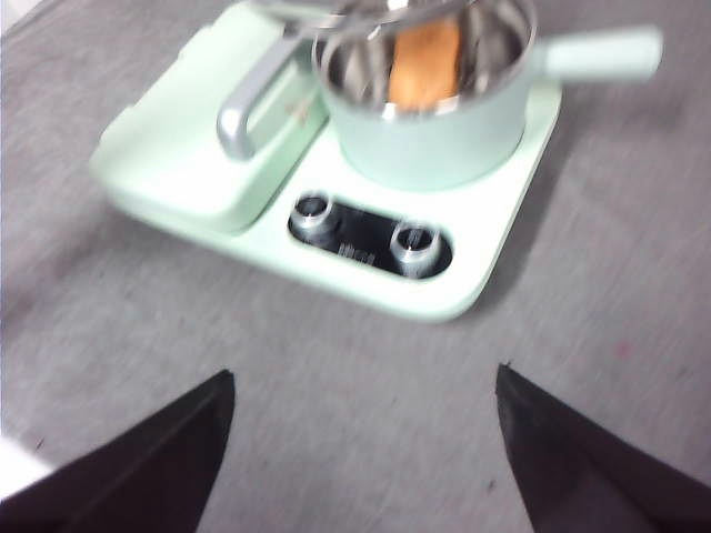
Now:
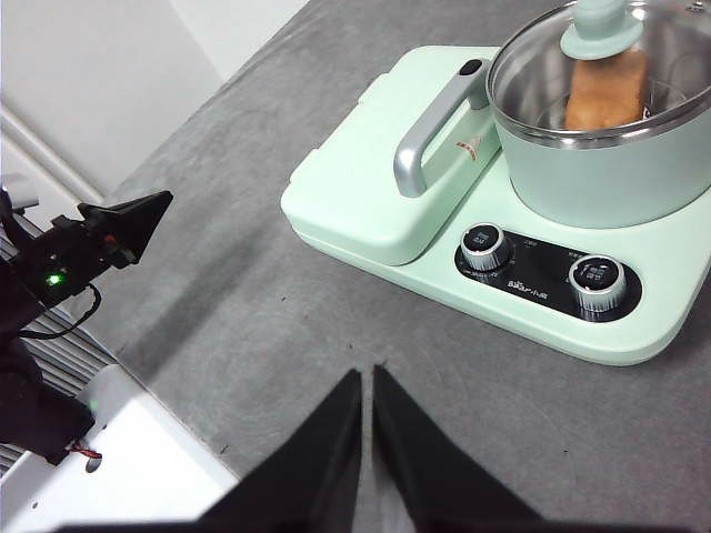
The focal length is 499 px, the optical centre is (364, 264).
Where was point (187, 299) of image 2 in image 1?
out of view
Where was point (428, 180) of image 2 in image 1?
[256, 144]
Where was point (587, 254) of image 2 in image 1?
[408, 217]
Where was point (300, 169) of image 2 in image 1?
[112, 129]
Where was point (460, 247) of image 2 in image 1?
[291, 215]
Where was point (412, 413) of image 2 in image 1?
on the gripper
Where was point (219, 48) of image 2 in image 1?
out of view
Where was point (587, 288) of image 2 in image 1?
[408, 250]
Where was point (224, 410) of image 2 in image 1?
[36, 404]
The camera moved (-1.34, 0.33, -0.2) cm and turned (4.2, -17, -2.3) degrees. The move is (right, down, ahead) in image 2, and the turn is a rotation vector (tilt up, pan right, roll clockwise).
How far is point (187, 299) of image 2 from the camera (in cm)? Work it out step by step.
Same point in image 1: out of view, so can't triangulate
Estimated depth ≈ 59.5 cm
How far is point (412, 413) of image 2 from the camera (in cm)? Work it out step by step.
Same point in image 1: it moves with the camera, so can't triangulate
Estimated depth ≈ 9.7 cm
